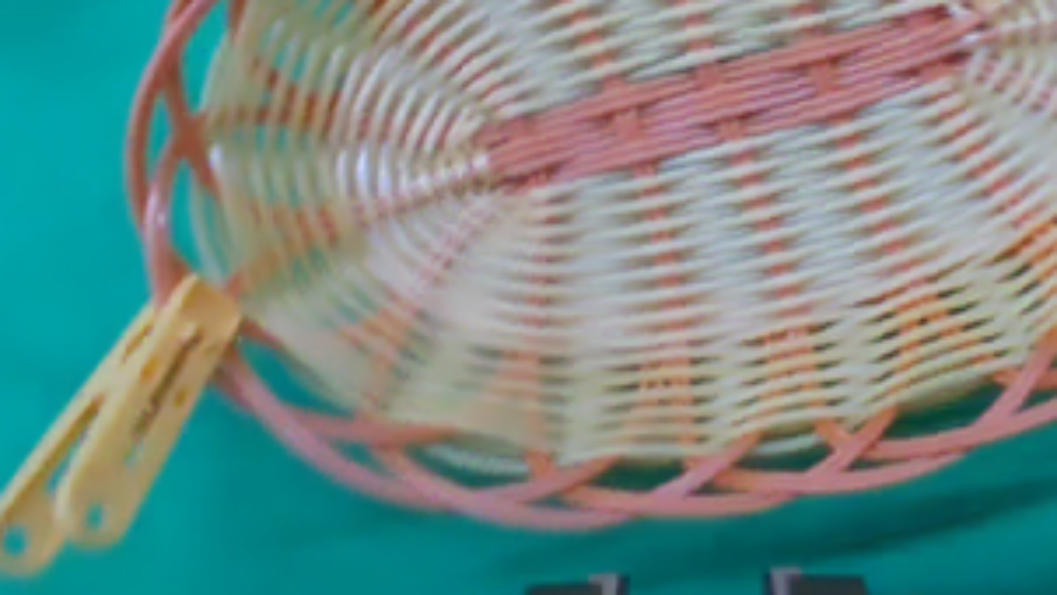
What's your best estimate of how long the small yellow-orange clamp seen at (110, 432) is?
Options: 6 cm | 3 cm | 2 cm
6 cm
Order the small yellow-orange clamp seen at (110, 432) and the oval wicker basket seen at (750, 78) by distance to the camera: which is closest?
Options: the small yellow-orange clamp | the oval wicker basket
the small yellow-orange clamp
